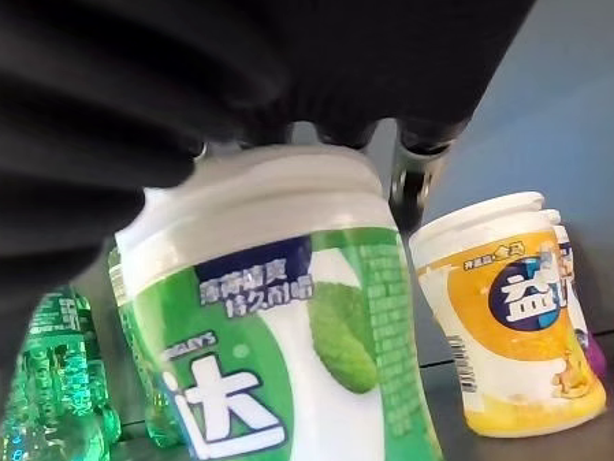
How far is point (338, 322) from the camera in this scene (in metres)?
0.06

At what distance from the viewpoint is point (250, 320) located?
0.208 ft

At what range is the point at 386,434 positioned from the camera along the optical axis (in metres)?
0.06

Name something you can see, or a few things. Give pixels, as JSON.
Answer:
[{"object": "yellow gum bottle", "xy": [516, 320]}, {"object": "green gum bottle", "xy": [312, 404]}]

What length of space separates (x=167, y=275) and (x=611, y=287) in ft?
0.89

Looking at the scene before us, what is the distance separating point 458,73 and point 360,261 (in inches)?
1.27

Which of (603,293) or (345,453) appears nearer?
(345,453)

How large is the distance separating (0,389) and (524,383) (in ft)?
0.58

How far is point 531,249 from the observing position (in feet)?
0.58

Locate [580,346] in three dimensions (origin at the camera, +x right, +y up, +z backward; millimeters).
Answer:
(118, -50, -177)

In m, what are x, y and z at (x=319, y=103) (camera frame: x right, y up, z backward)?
(0.002, 0.020, -0.072)

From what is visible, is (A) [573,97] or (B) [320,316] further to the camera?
(A) [573,97]

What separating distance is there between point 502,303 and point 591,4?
19.5cm

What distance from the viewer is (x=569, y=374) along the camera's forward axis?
0.17 m

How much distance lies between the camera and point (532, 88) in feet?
0.91

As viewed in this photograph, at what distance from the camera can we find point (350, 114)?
0.08m

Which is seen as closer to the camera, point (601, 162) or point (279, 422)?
point (279, 422)

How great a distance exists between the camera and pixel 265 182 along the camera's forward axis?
0.222 ft
